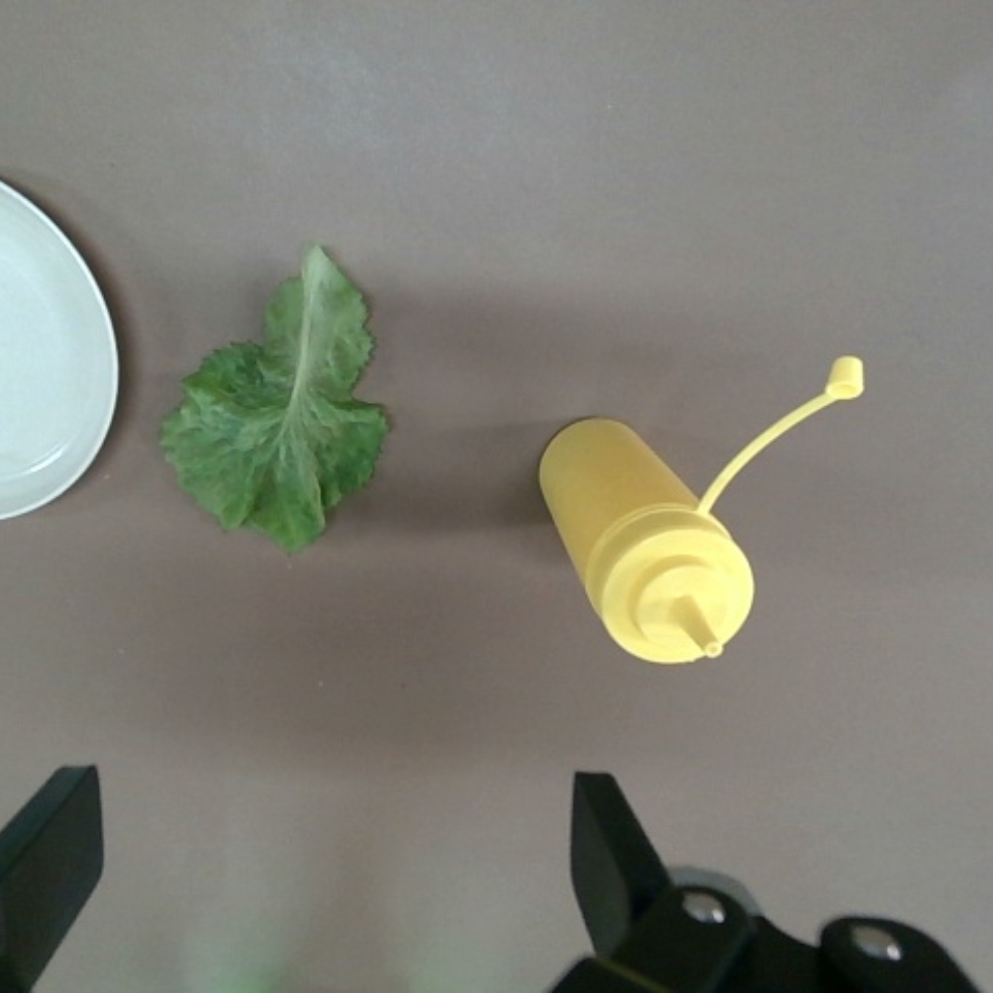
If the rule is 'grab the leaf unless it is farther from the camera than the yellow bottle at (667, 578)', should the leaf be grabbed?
no
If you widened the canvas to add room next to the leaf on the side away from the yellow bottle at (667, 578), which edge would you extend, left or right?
left
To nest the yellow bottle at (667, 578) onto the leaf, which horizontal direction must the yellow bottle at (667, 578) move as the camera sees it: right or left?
left
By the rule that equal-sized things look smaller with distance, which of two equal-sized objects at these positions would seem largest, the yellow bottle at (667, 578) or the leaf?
the yellow bottle
